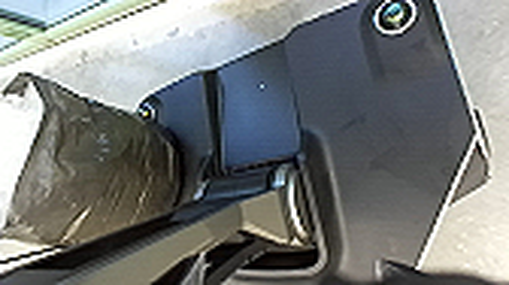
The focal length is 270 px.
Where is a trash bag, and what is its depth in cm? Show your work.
Location: (98, 180)
Endpoints: (28, 159), (177, 159)
Apparent span = 177 - 28 = 149 px
True span ≈ 23.9 cm
Distance = focal length × true span / apparent span = 270 × 23.9 / 149 = 43.3 cm
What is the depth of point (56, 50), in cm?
126.2
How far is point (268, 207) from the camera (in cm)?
34.6
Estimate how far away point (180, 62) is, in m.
0.917
